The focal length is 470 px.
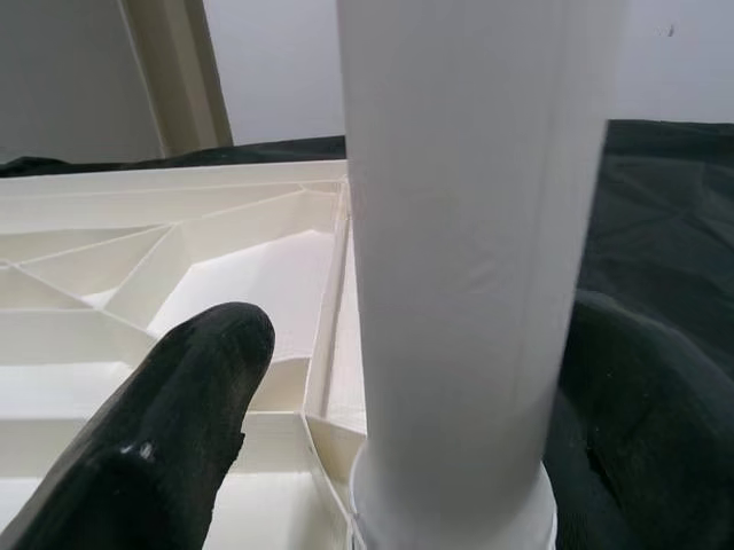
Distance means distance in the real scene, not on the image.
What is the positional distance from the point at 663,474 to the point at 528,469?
18 millimetres

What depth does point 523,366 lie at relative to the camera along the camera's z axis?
0.06 meters

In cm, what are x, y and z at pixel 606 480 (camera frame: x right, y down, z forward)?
(4.0, 3.5, 7.7)

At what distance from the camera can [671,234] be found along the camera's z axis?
0.30m

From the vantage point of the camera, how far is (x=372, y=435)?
77 mm

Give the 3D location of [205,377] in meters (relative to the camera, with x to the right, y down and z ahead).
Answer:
(-0.025, 0.016, 0.071)

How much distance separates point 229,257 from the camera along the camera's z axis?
29.8cm

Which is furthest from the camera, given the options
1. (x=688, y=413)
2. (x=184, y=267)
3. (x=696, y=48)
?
(x=696, y=48)

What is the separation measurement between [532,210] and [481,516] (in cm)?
5.0

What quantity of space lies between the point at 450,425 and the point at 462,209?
0.106 ft

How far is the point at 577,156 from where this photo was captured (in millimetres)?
53

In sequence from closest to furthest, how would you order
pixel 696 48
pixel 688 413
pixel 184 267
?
pixel 688 413
pixel 184 267
pixel 696 48

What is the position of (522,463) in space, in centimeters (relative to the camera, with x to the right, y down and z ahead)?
(2.4, 3.0, 7.1)

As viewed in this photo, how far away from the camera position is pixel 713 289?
24.8 cm

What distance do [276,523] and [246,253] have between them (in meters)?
0.19

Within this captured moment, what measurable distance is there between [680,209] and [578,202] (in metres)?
0.34

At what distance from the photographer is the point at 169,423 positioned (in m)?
0.06

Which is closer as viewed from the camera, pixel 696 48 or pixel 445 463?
pixel 445 463

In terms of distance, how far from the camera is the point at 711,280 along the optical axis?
25.6 centimetres

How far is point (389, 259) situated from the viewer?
0.06 metres

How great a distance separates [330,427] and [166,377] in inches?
3.03

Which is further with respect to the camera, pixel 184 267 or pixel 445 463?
pixel 184 267

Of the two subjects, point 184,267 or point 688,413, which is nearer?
point 688,413
